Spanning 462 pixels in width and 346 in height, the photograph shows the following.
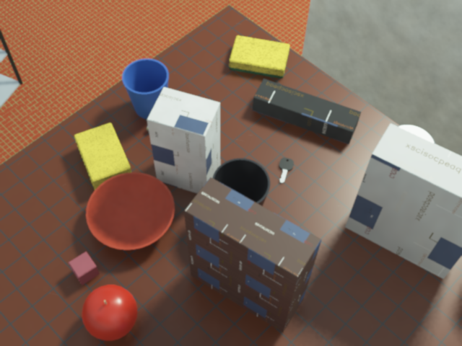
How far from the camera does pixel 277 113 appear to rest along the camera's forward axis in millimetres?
1068

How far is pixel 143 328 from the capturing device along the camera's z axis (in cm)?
88.3

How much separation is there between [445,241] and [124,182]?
0.486 m

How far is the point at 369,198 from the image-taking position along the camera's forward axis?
2.872ft

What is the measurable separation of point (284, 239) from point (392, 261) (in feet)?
0.917

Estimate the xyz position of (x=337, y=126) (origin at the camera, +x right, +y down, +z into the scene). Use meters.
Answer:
(0.176, -0.077, 1.030)

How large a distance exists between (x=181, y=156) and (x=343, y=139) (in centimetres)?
29.4

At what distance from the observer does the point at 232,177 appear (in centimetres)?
95.4

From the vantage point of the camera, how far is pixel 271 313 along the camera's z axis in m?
0.848

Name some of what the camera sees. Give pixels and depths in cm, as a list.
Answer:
- sponge (259,57): 112.4 cm
- key (285,167): 102.5 cm

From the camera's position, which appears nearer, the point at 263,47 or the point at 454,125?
the point at 263,47

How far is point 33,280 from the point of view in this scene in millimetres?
919

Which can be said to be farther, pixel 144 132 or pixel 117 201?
pixel 144 132

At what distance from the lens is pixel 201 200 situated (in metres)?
0.763

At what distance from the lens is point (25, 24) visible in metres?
2.082

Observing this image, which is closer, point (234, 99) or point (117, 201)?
point (117, 201)

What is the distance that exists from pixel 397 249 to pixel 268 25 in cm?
131.4

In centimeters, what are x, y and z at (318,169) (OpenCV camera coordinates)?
(14.5, -0.7, 102.9)
